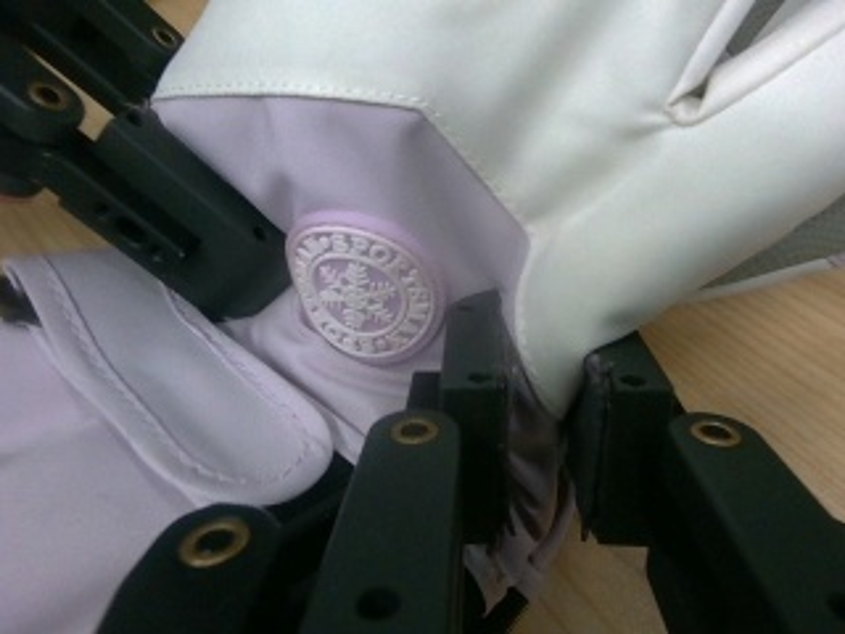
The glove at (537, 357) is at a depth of 8.5 cm.
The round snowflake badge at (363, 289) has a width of 2.3 cm.
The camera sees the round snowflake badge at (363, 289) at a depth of 8.8 cm.
